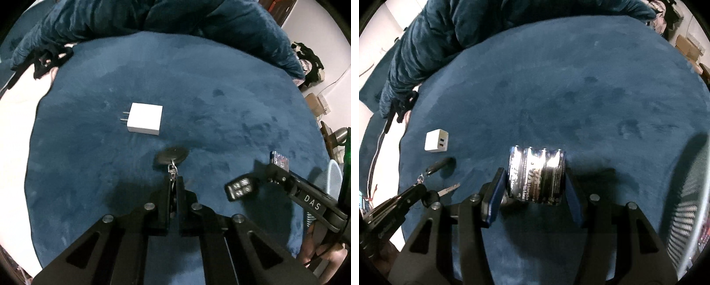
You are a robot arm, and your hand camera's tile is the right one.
distance from camera to the point at <553, 153> (centimeters)	11.3
the point at <493, 122> depth (centimeters)	20.9
the point at <510, 134> or the point at <488, 68> in front	point at <510, 134>
the point at <466, 126> z distance from camera (centimeters)	22.6
estimated 3D distance, the point at <488, 68> to the point at <466, 126> (centimeters)	16.5
